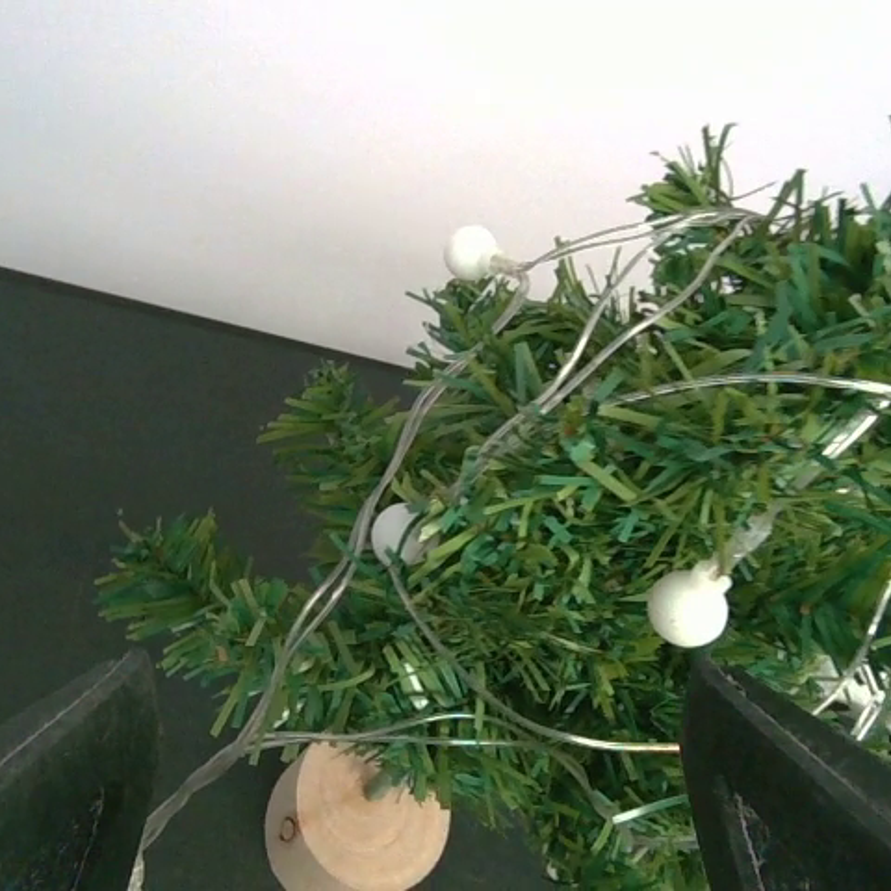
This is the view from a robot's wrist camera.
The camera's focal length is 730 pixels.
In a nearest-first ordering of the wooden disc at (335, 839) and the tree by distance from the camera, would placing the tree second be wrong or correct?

wrong

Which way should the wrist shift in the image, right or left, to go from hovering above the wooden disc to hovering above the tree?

right

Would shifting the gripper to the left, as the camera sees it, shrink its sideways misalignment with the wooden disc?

yes

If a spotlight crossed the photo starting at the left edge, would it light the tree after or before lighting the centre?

after

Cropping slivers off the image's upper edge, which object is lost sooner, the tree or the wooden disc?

the tree

